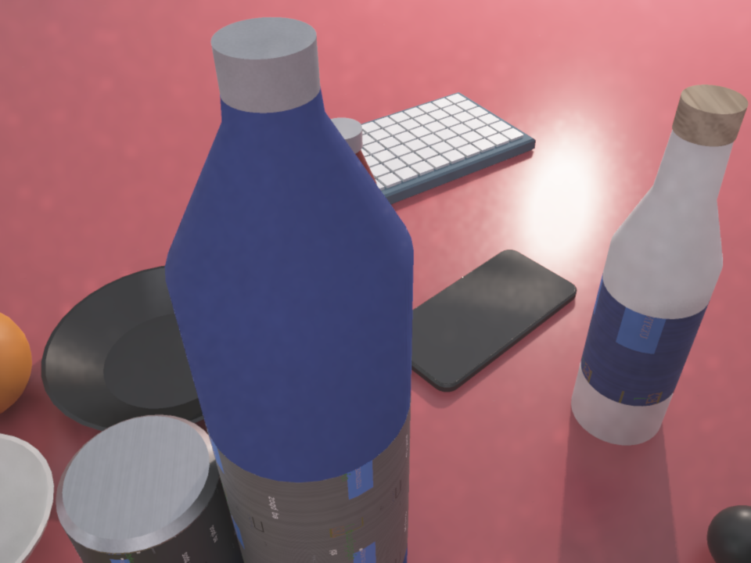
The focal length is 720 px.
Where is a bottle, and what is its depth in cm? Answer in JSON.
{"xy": [659, 276], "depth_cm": 38.0}
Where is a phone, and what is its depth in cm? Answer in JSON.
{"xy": [483, 317], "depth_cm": 55.0}
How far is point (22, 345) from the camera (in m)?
0.484
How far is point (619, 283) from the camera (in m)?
0.399
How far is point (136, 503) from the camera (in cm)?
32.0
